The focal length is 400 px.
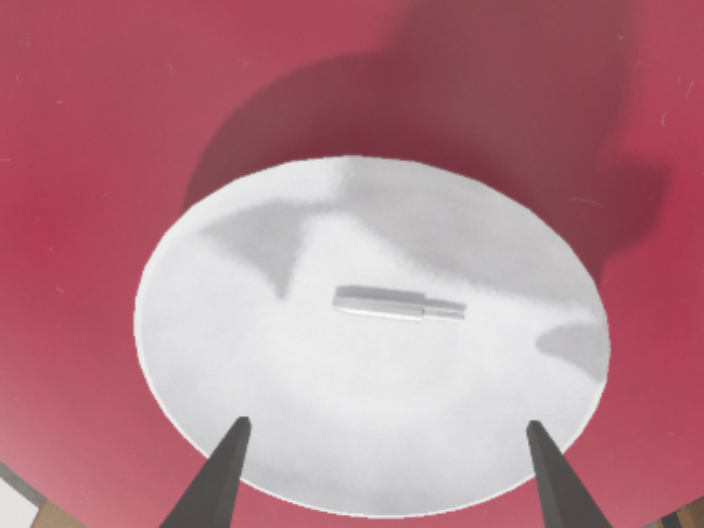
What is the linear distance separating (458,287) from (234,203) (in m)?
0.09

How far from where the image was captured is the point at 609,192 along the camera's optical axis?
0.13 metres

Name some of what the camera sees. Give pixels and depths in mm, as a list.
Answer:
- bowl (359,377): 187 mm
- plug (392,309): 157 mm

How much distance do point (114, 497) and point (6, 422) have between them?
0.491 ft

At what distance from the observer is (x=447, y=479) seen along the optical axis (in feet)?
0.59

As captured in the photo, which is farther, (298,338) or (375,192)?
(298,338)

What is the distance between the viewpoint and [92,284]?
187 mm

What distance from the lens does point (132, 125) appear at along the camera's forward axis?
144 millimetres

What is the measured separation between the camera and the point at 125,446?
0.27 m

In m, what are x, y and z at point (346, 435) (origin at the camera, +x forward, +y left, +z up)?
(0.199, 0.004, -0.090)

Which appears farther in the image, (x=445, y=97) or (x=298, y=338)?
(x=298, y=338)

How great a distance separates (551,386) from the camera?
0.486ft

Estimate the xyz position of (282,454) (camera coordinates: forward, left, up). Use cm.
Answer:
(19.2, 3.8, -9.8)

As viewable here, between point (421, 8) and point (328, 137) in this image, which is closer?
point (421, 8)

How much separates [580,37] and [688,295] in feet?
0.43

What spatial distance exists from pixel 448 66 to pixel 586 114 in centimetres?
5.2

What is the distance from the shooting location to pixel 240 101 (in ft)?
0.45

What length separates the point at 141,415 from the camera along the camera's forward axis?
0.24m
